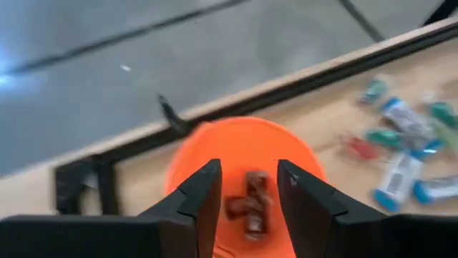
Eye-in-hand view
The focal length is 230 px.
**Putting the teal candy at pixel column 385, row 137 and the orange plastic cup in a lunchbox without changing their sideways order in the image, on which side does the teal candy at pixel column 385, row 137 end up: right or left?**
Right

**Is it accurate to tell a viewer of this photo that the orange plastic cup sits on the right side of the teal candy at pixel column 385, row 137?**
No

